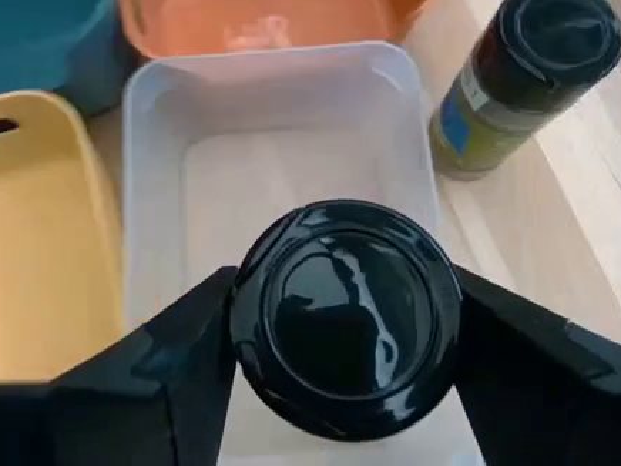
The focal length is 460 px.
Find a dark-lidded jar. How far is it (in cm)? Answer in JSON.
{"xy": [550, 46], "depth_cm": 16.0}
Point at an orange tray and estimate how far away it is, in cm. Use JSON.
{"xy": [227, 2], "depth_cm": 28.3}
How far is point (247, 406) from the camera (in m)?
0.228
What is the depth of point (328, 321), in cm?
8.2
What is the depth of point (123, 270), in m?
0.196
